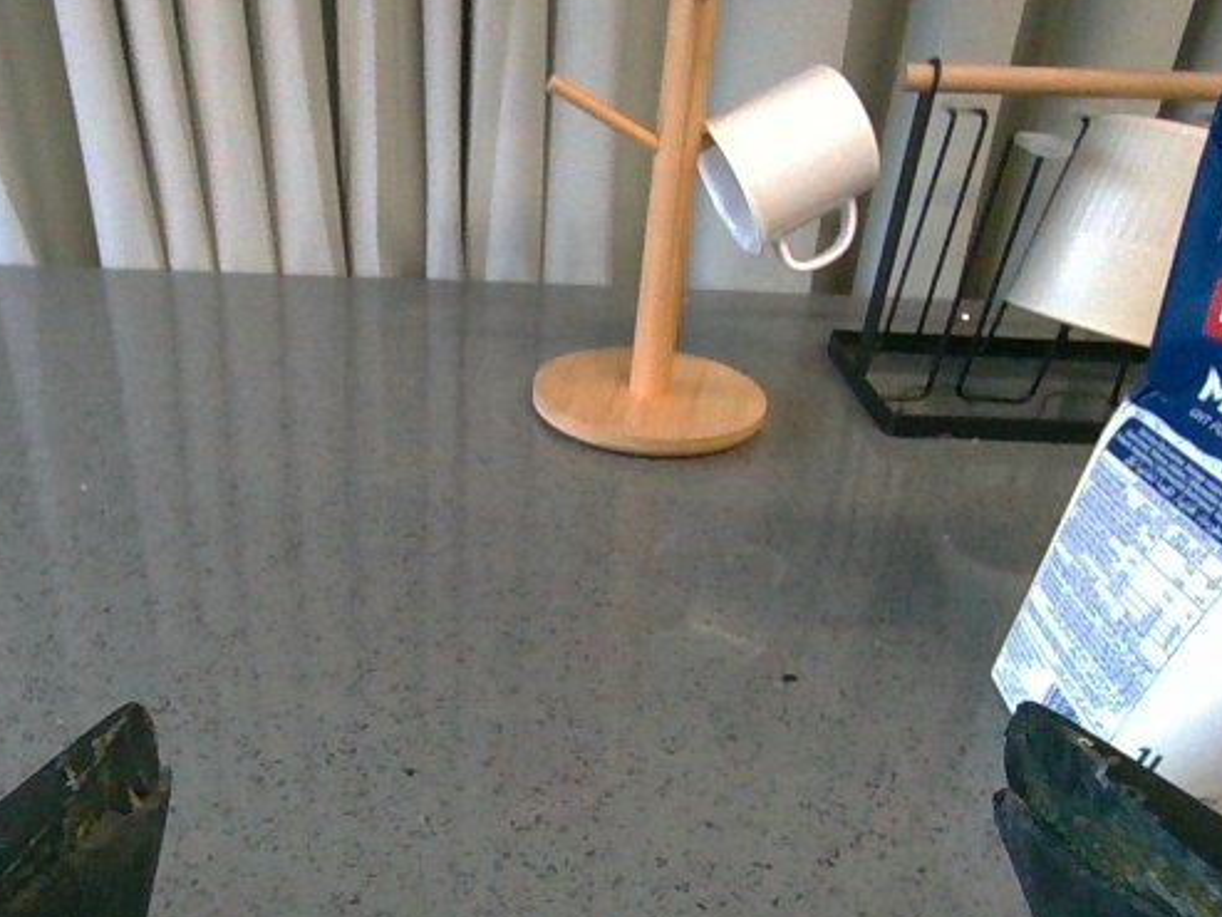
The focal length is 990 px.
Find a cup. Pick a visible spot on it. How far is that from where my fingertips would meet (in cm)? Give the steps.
Where the fingertips would meet: pixel (562, 719), depth ≈ 10.2 cm
Cup: pixel (791, 159), depth ≈ 44.7 cm
Forward = object depth - fingertip depth = 44.7 - 10.2 = 34.5 cm
Right of the fingertips ≈ 13.5 cm
Down from the fingertips ≈ -18.1 cm
Distance = sqrt(forward^2 + right^2 + down^2) = sqrt(34.5^2 + 13.5^2 + (-18.1)^2) = 41.2 cm
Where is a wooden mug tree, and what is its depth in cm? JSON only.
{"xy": [643, 397], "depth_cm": 51.9}
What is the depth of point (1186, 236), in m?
0.262
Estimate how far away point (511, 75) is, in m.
0.650
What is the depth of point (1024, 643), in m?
0.323
